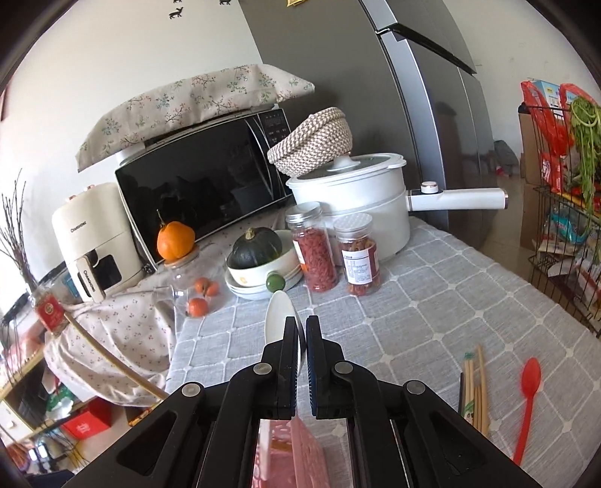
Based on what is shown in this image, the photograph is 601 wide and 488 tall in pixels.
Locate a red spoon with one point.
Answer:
(528, 398)

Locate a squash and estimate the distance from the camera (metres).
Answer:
[259, 258], 0.414 metres

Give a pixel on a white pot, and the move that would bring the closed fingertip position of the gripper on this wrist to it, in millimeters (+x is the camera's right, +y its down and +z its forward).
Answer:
(353, 195), offset (79, -145, 216)

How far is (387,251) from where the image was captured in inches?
15.76

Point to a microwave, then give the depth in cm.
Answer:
(203, 195), 48.4 cm

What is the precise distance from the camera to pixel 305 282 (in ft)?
1.444

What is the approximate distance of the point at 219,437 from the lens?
0.149ft

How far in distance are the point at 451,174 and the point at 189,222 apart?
65.2 centimetres

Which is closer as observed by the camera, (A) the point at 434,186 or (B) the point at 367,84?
(A) the point at 434,186

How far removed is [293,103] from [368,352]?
0.752 meters

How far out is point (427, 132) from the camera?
41.8cm

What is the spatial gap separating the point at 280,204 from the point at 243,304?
0.306 meters

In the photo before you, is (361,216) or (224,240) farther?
(224,240)

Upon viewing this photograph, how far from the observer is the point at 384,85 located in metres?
0.422

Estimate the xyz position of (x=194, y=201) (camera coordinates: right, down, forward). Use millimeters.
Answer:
(-246, -145, 476)

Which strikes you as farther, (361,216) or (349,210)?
(349,210)

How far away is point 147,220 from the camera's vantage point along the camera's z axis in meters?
0.420

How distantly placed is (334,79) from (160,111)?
486mm

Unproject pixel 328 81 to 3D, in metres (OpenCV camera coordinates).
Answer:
(0.078, -0.555, 0.538)

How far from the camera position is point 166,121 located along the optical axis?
36.2cm

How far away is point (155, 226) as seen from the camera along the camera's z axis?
1.427 ft
